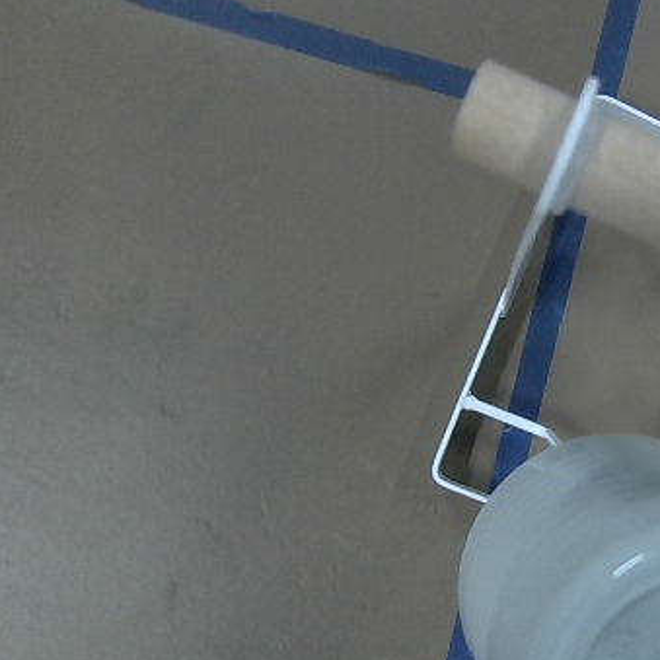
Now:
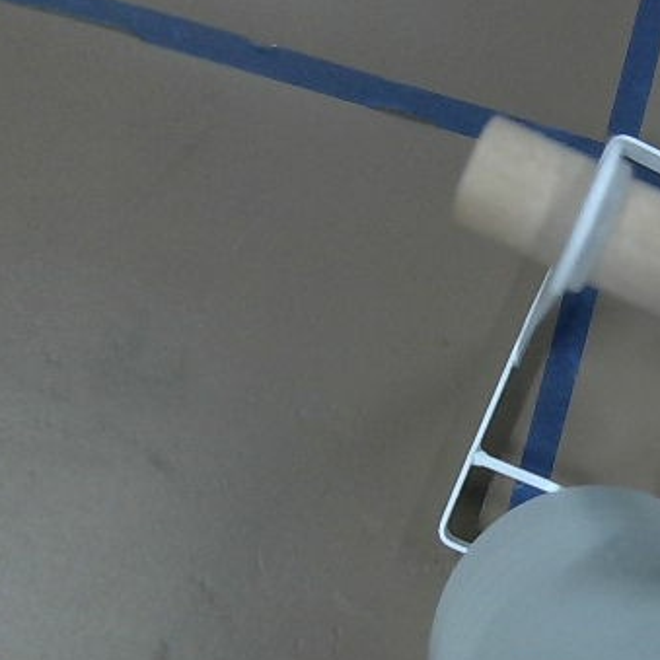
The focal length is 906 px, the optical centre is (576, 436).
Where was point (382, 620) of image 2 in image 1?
[379, 557]
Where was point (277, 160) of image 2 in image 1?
[272, 120]
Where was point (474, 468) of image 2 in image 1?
[464, 412]
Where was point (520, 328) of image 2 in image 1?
[507, 277]
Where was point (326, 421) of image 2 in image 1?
[323, 370]
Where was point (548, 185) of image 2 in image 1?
[533, 119]
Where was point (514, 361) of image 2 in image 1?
[502, 310]
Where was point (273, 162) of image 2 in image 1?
[268, 122]
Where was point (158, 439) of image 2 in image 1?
[163, 387]
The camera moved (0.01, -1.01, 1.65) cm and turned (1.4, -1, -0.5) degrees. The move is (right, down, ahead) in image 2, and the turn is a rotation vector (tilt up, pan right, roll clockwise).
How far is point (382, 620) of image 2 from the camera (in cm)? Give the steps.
Match in image 1: (379, 557)
Lens distortion: small
With the camera's turn undone = (379, 557) rotated by (-1.4, 1, 0.5) degrees = (394, 577)
Shift in y = 577 − 620 = -43 px
Pixels from centre = 577 − 436 = 141 px
Depth = (focal length × move down − pixels from centre × move ahead) ÷ shift = (906 × (-1.01) − 141 × 1.65) ÷ (-43) = (-915.06 − 232.65) ÷ (-43) = -1147.71 ÷ (-43) = 26.7 cm
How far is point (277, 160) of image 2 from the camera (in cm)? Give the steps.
Match in image 1: (272, 120)
Lens distortion: small
With the camera's turn undone = (272, 120) rotated by (-1.4, 1, 0.5) degrees = (295, 144)
Shift in x = 295 − 277 = 18 px
Pixels from centre = 295 − 576 = -281 px
Depth = (focal length × move right − pixels from centre × move ahead) ÷ shift = (906 × 0.01 − (-281) × 1.65) ÷ 18 = (9.06 − (-463.65)) ÷ 18 = 472.71 ÷ 18 = 26.3 cm
